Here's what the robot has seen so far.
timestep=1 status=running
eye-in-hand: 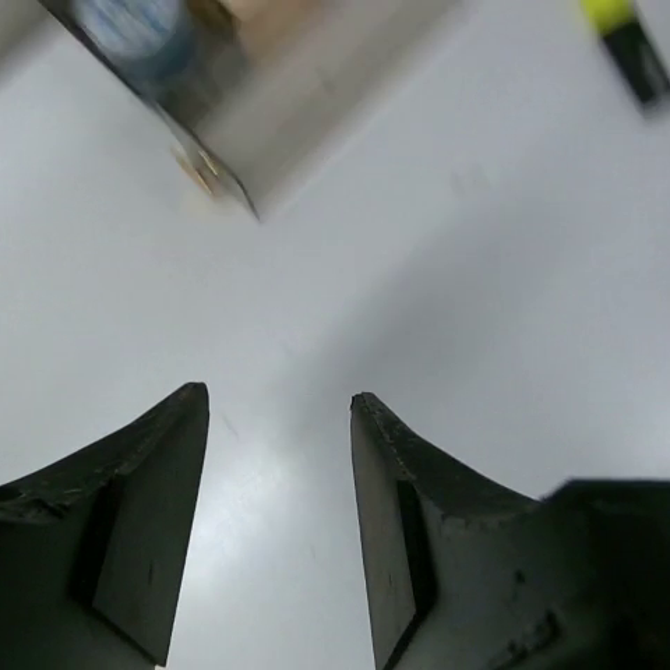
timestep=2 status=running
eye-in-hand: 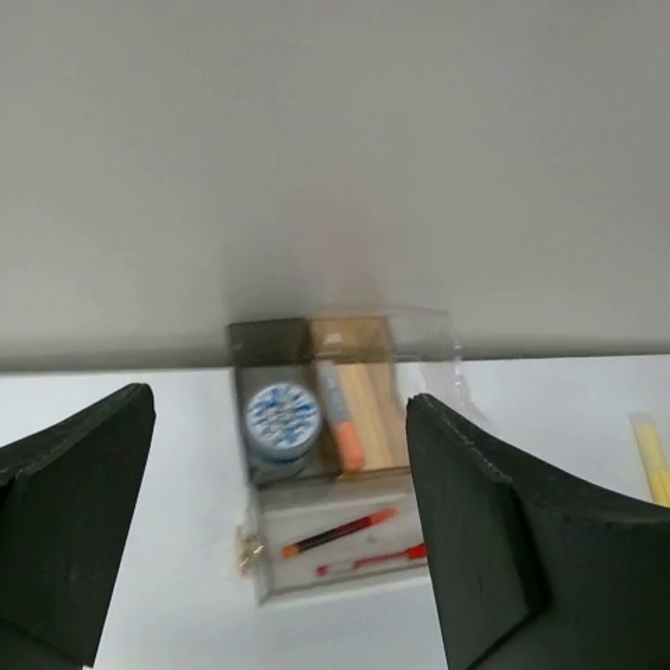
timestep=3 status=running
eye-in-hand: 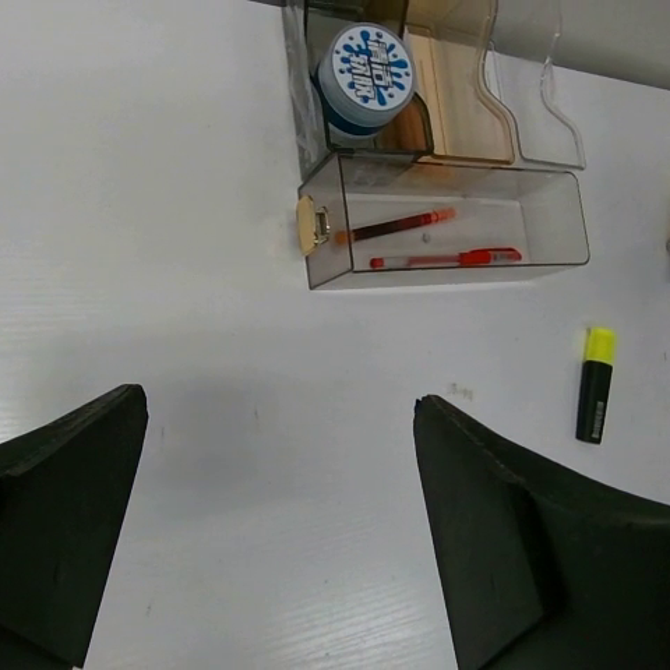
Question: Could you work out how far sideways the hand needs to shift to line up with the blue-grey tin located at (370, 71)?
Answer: 51 millimetres to the right

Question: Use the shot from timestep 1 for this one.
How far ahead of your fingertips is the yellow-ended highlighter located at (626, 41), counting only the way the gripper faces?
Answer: 318 millimetres

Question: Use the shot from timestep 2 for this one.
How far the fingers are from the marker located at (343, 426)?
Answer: 397 millimetres

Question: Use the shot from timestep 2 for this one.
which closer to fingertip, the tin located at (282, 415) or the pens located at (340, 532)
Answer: the tin

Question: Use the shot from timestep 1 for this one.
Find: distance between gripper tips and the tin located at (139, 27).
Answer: 295 millimetres

